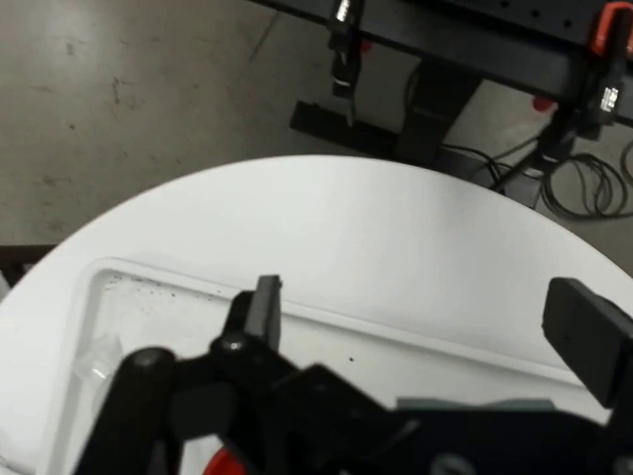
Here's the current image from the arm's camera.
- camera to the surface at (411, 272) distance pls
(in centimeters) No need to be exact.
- ~49 centimeters.
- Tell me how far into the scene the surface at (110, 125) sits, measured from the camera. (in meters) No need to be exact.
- ~1.34 meters.
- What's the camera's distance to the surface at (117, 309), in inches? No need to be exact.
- ~20 inches.
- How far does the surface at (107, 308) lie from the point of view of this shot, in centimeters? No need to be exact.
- ~52 centimeters.
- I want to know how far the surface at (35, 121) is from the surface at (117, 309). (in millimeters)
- ~1110 millimeters.
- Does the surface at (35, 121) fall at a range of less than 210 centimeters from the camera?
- Yes.
